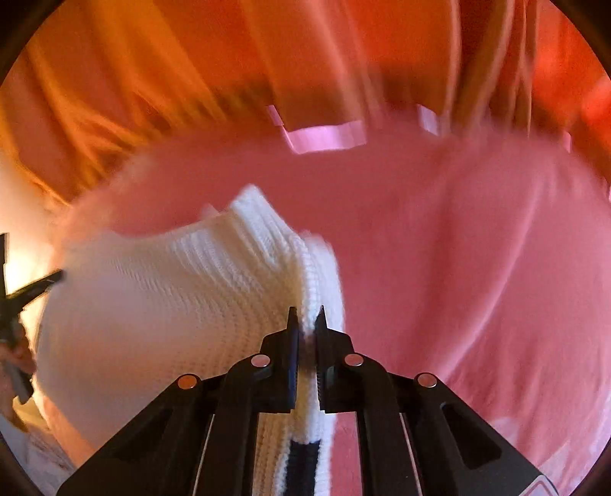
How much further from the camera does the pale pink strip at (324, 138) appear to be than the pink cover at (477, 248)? 9.8 centimeters.
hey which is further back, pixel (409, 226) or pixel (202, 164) Pixel (202, 164).
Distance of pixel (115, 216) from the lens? 29.8 centimeters.
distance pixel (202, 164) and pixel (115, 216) 18.4 centimeters.
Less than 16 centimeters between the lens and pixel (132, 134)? No.
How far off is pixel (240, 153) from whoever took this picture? 28.6 centimeters.
